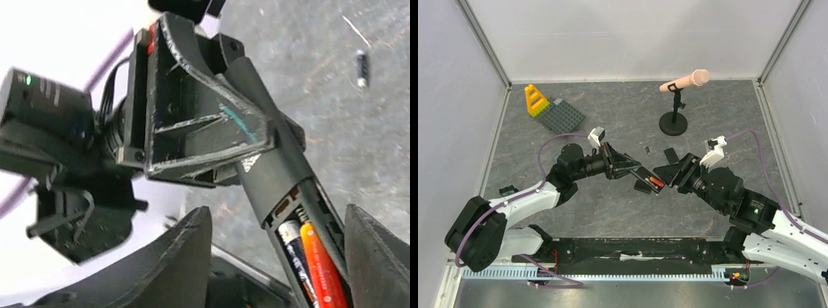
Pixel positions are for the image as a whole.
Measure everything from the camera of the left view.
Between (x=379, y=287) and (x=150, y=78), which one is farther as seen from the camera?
(x=150, y=78)

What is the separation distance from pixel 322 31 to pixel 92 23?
0.41m

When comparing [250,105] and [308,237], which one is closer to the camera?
[308,237]

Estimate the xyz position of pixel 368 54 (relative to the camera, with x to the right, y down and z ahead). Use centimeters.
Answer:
(18.1, -11.0, 45.4)

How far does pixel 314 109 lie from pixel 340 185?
0.11 m

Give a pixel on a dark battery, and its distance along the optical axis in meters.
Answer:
(295, 255), 0.180 meters

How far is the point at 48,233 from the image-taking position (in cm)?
37.6

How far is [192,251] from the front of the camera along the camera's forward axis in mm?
114

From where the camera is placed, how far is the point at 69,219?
1.212 feet

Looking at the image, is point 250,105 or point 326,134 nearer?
point 250,105

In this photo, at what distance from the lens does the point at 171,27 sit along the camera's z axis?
10.51 inches

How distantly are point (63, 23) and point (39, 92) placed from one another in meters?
0.47

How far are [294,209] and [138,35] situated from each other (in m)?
0.16

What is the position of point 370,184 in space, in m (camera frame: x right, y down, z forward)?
(0.171, 0.031, 0.421)

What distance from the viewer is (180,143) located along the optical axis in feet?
0.83

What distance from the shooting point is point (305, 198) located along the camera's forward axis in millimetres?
180

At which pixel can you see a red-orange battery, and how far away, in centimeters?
(325, 272), 16.1 centimeters

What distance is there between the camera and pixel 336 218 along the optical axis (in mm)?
171

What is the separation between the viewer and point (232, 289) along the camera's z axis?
0.56 metres
